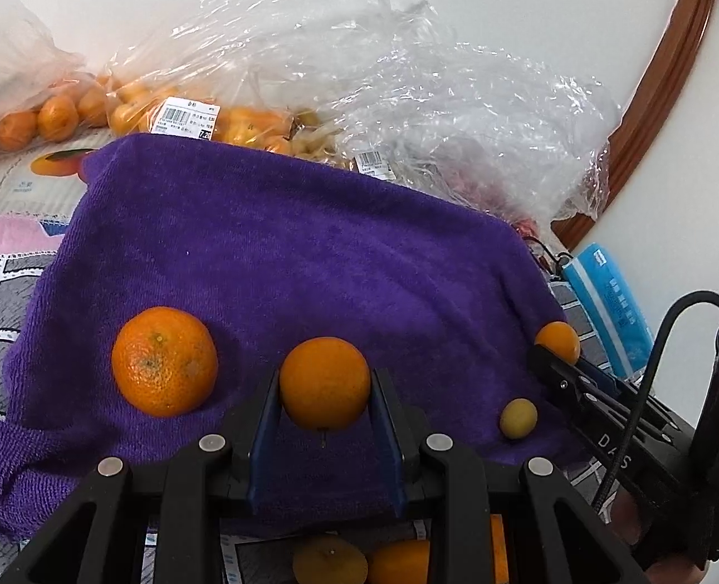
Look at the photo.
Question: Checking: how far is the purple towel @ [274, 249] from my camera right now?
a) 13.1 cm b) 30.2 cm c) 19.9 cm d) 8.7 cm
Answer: c

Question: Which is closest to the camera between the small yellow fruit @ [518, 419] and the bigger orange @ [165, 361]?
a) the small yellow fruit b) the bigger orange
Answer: b

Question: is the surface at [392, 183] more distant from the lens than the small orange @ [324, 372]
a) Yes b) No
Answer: a

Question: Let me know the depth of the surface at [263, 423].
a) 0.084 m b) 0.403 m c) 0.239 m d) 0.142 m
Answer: a

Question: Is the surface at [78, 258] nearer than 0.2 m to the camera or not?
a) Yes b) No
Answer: a

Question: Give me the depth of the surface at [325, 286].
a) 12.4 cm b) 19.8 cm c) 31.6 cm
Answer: b

